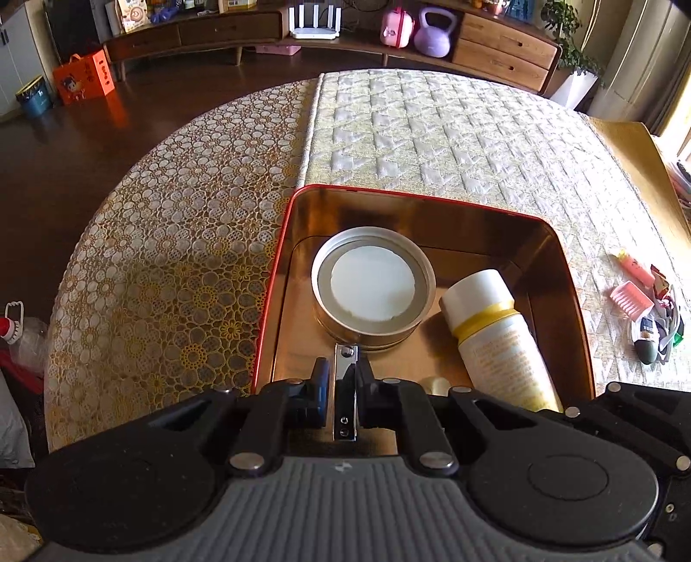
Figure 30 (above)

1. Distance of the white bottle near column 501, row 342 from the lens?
The white bottle near column 501, row 342 sits about 16.2 centimeters away.
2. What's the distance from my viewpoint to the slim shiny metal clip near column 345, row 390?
The depth is 12.4 centimeters.
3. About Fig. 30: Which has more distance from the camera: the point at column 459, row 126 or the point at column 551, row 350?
The point at column 459, row 126 is further.
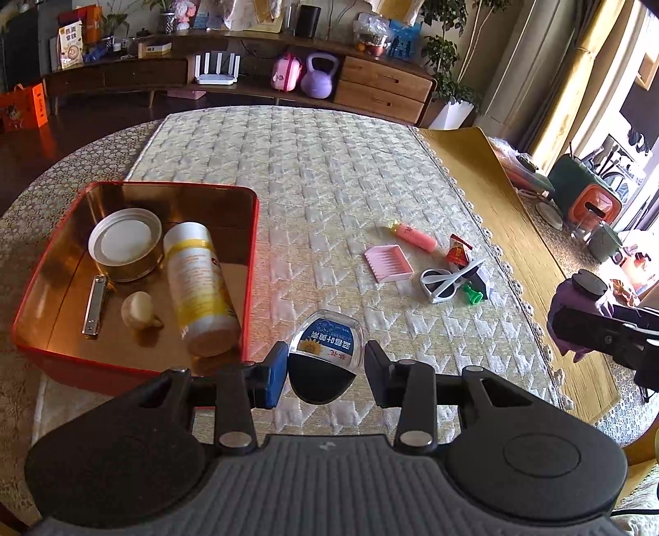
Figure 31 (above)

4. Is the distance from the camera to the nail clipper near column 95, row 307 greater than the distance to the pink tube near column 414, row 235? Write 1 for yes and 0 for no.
0
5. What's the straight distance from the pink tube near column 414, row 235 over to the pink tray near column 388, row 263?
Around 6.0 centimeters.
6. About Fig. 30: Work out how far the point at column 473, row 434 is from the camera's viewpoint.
Maybe 7.0 centimeters.
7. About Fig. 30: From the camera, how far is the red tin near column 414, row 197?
That's 19.5 centimeters.
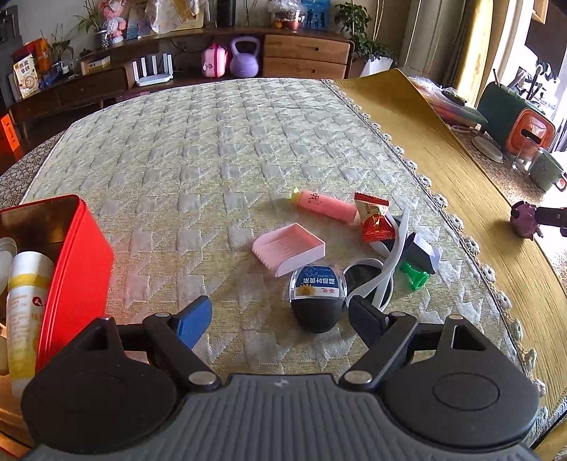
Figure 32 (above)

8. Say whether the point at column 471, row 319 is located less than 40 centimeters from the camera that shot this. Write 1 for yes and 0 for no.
1
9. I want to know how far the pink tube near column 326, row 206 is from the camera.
About 23.2 centimeters from the camera.
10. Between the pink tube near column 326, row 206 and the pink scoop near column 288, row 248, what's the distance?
Just about 6.0 centimeters.
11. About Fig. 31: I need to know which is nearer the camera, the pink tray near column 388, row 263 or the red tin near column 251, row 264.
Going with the red tin.
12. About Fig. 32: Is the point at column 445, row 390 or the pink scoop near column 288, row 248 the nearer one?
Should be the point at column 445, row 390.
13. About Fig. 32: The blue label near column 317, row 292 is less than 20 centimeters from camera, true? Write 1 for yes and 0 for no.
1
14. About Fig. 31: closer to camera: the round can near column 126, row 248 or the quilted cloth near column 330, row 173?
Looks like the round can.
